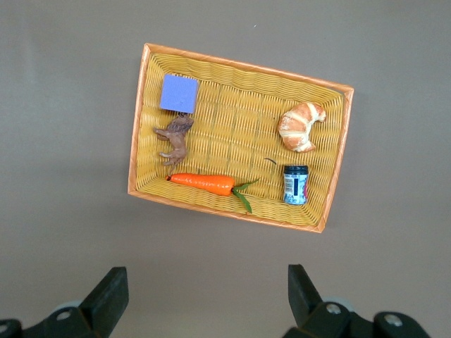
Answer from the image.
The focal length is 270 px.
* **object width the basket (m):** 0.396
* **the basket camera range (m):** 0.562
